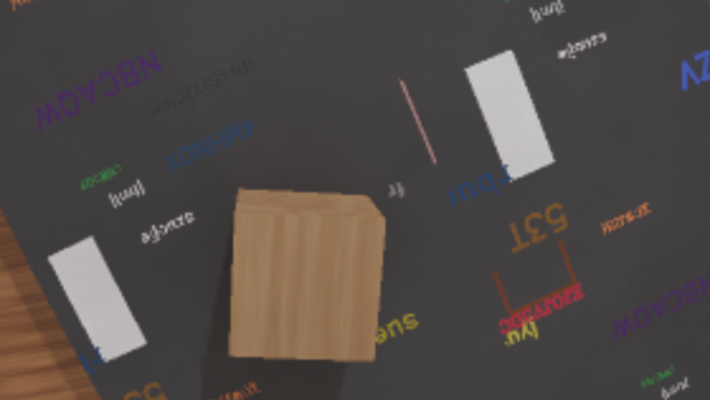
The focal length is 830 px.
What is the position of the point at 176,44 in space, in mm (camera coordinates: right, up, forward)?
(-37, 33, 169)

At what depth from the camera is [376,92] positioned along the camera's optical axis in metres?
0.175

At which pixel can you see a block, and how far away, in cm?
[305, 277], 15.2 cm

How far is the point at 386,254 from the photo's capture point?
0.595ft

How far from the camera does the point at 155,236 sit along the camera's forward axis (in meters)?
0.175

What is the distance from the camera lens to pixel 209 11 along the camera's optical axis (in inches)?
6.63

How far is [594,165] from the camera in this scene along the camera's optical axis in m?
0.183

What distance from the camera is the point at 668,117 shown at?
18.4 centimetres

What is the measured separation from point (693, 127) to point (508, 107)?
47 millimetres

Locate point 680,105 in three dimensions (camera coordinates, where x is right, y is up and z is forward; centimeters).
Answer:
(7.6, 2.3, 18.3)

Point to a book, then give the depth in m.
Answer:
(412, 77), 0.175 m

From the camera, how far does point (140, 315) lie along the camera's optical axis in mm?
177

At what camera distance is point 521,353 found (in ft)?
0.620
